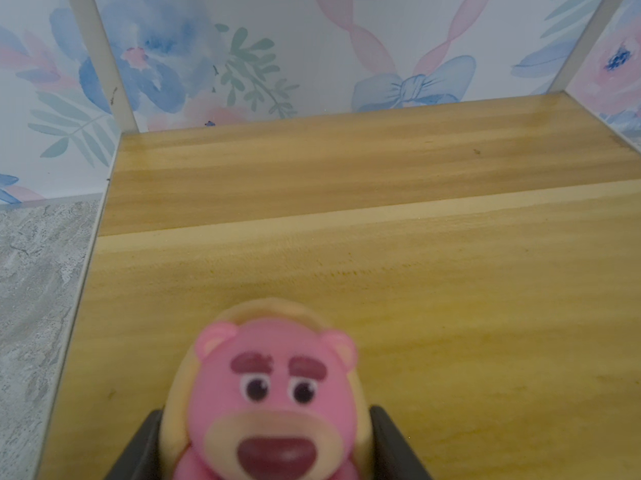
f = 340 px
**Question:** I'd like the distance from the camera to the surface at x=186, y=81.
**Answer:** 33.6cm

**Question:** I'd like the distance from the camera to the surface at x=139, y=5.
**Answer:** 27.8cm

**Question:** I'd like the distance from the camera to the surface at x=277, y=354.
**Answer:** 7.2cm

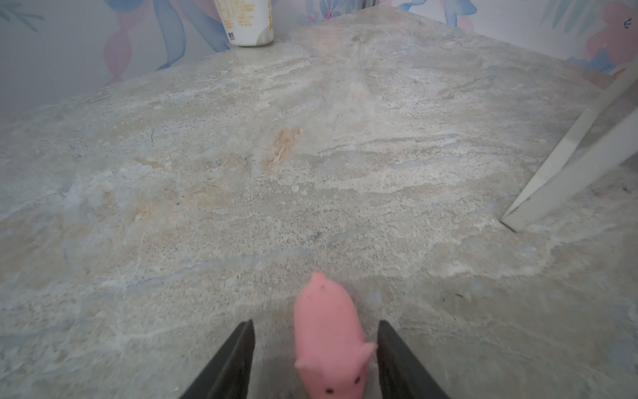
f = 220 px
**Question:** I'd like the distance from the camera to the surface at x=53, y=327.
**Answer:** 11.3cm

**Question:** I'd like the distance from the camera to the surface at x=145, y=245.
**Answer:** 14.0cm

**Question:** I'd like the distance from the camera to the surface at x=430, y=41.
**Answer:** 33.4cm

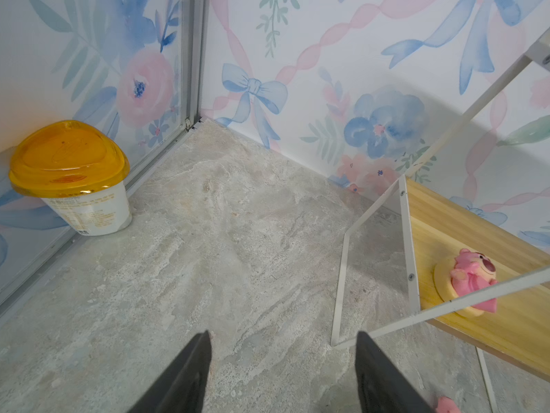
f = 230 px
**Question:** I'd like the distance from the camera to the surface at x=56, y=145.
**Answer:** 24.6cm

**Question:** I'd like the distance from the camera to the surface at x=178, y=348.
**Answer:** 26.9cm

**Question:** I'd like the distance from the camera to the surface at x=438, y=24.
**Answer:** 34.5cm

